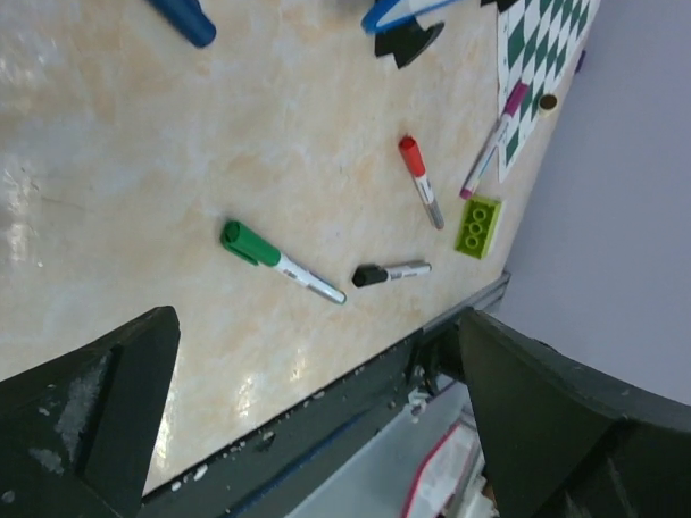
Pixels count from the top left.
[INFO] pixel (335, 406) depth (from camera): 426 mm
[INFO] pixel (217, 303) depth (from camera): 245 mm
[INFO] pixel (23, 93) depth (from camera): 137 mm
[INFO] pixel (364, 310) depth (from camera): 405 mm
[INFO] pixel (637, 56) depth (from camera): 742 mm
